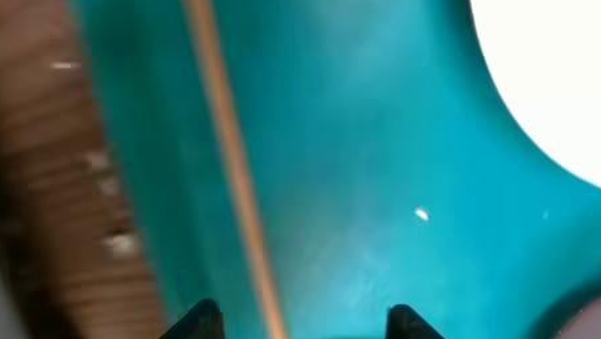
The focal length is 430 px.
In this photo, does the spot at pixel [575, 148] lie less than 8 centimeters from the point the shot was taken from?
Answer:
no
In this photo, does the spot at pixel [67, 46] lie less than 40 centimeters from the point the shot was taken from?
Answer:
yes
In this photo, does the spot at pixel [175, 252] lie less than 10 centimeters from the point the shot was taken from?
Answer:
no
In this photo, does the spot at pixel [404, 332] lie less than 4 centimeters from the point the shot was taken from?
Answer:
no
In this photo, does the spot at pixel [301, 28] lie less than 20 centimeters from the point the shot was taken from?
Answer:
yes
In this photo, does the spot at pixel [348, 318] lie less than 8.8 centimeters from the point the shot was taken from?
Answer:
no
